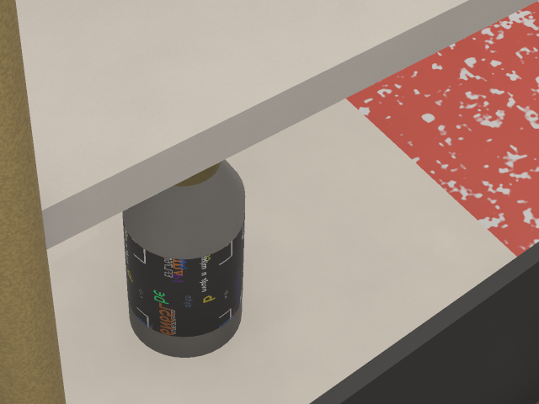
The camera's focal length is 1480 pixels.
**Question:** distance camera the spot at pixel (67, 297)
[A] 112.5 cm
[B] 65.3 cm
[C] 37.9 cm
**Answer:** [B]

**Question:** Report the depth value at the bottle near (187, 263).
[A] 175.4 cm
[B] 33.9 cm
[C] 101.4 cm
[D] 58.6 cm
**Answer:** [D]

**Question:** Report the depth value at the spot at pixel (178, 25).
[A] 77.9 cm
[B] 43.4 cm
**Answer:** [B]

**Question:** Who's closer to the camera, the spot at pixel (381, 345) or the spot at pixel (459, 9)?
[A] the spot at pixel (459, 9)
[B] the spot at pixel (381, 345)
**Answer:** [A]

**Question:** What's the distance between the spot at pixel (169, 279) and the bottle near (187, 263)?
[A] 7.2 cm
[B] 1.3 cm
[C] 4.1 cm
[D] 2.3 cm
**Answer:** [B]

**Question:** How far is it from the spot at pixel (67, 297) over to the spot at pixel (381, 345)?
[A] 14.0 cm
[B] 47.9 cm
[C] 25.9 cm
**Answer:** [A]

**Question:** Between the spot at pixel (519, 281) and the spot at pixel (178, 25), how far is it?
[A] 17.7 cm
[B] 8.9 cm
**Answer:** [A]

